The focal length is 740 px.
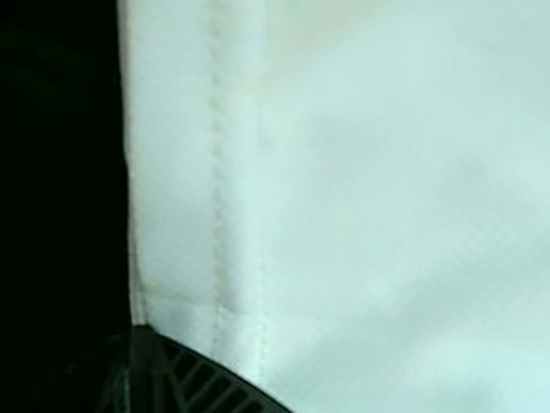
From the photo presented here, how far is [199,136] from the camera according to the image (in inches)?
5.11

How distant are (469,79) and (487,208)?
24mm

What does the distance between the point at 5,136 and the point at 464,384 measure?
0.330 feet

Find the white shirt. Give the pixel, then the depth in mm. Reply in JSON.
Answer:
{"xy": [438, 165], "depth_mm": 140}

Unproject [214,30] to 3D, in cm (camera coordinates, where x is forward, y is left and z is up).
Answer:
(12.7, 1.0, 3.0)

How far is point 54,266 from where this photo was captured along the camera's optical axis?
0.136 meters

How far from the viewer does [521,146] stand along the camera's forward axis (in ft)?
0.466

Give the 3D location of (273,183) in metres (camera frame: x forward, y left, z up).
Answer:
(0.135, 0.000, 0.004)

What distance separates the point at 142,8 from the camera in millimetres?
125

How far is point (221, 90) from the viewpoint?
0.423 feet

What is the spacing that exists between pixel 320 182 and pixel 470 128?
1.14 inches

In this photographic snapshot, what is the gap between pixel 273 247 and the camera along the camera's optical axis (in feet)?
0.452

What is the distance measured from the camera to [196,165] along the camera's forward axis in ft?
0.430

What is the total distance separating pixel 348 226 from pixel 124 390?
2.02 inches

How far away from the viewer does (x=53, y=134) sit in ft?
0.426
